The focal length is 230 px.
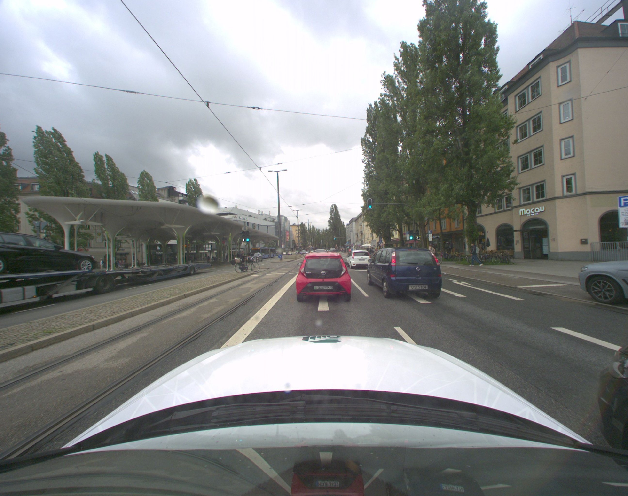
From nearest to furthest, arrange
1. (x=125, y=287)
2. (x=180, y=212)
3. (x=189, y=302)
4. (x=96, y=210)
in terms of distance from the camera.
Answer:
1. (x=189, y=302)
2. (x=125, y=287)
3. (x=96, y=210)
4. (x=180, y=212)

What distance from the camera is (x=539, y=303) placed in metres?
6.34

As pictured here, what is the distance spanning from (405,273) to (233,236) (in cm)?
4530

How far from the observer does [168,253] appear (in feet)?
242

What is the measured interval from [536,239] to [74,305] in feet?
109

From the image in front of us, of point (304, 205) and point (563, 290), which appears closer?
point (563, 290)

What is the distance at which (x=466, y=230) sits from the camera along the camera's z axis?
19781mm

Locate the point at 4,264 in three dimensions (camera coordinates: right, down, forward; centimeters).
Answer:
(-977, 55, 730)

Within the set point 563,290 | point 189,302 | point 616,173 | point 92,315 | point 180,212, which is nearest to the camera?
point 92,315

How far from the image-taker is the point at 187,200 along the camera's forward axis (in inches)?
3078

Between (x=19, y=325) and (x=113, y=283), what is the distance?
7005mm

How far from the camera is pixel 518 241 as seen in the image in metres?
23.3

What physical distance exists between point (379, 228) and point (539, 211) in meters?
26.6

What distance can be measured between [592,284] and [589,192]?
59.5 feet

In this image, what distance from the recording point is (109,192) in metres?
52.8

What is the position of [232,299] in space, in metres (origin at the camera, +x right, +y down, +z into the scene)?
(-2.64, 1.60, 7.23)

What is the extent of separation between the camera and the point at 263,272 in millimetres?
17545

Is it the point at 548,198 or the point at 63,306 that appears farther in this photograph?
the point at 548,198

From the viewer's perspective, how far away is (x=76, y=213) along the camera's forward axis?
2137 cm

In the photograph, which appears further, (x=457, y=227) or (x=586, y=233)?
(x=457, y=227)

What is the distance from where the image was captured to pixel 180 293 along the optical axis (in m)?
8.13

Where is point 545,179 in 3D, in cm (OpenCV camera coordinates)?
(1959, -571, 2031)

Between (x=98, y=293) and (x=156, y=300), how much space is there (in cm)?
584
